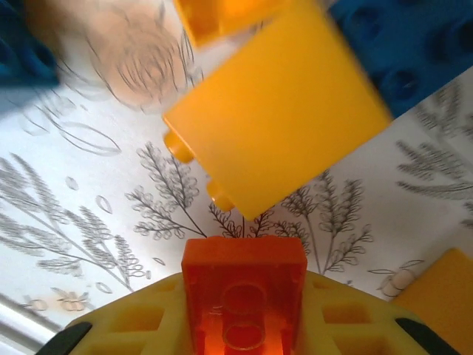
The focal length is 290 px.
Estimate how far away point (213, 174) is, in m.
0.065
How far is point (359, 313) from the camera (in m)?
0.066
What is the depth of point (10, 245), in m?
0.110
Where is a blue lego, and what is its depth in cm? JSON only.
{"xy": [412, 44], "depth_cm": 6.5}
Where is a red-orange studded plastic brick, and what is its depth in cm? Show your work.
Position in the image: (244, 284)
Endpoints: (187, 295), (301, 295)
Size in the image = 301 - 187 = 114 px
Real size ~ 3.0 cm
Distance = focal length * real size / size in the image = 290 * 3.0 / 114 = 7.6 cm
